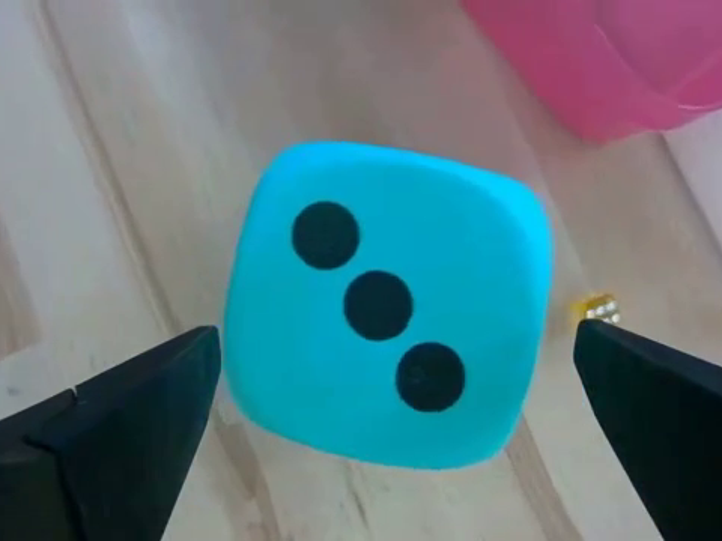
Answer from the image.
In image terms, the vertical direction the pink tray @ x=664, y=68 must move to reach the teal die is down.
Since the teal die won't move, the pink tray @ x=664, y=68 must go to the left in the image to meet it.
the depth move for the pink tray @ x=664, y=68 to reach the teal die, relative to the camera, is closer
